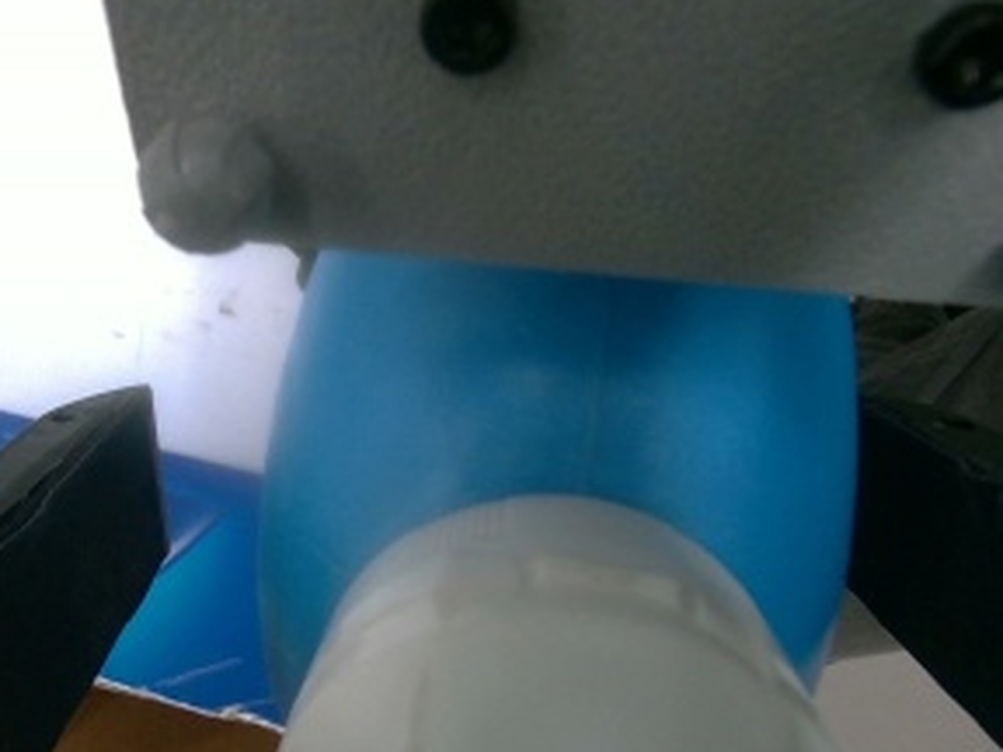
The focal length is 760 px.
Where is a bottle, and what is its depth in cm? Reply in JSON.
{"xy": [558, 482], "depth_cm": 6.9}
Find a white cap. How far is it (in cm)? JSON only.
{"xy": [548, 656], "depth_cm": 4.9}
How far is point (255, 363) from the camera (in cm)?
36.9
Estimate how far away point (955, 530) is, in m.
0.077
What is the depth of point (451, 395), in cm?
7.2
